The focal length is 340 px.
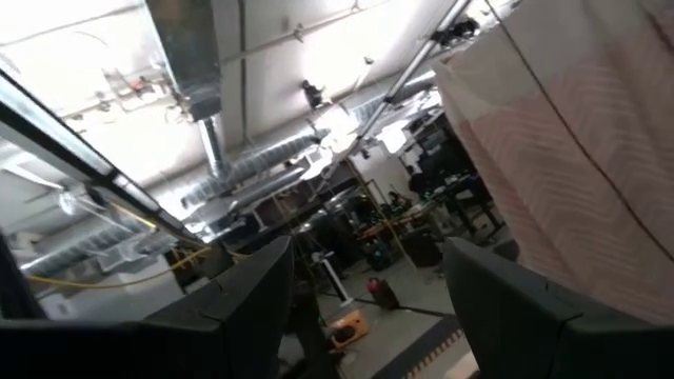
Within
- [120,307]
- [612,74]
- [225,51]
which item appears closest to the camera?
[612,74]

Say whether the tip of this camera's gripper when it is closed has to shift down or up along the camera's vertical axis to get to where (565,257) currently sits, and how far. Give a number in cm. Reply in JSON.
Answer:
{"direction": "down", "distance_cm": 31.5}

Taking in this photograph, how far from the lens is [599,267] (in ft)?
5.437

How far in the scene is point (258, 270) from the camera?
3.22 inches

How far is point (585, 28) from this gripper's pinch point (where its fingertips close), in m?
1.726

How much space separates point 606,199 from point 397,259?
15.933 ft

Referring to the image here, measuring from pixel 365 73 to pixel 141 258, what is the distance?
4387 mm

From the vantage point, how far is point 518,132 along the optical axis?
164.7cm

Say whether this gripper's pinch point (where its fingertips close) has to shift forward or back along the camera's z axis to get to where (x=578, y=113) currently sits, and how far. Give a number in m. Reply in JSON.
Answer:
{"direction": "forward", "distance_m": 1.362}

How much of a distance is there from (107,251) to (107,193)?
2.748 meters

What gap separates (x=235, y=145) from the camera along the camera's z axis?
489.1cm

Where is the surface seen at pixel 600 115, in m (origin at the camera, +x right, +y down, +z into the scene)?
(1.089, -0.321, 1.427)

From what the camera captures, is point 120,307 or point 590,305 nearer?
point 590,305

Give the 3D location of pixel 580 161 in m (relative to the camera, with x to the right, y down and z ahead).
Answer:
(1.080, -0.137, 1.535)

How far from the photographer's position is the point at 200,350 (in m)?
0.050

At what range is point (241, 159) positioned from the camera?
4830mm

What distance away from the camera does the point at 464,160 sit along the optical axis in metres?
4.993

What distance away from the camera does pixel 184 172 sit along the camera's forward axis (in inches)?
176.76

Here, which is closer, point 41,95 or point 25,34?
point 25,34

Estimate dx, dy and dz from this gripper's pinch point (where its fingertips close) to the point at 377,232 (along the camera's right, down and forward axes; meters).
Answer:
(0.663, 0.704, 6.115)

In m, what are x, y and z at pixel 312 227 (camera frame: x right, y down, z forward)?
(-0.533, 0.686, 6.602)

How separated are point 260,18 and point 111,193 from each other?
1.930 meters

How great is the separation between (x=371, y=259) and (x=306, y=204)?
160.7 centimetres

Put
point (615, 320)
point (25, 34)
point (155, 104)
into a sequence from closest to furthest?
1. point (615, 320)
2. point (25, 34)
3. point (155, 104)

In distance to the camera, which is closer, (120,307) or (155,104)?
(155,104)

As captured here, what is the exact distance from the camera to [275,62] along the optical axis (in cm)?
372.9

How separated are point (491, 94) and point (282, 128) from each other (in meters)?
3.813
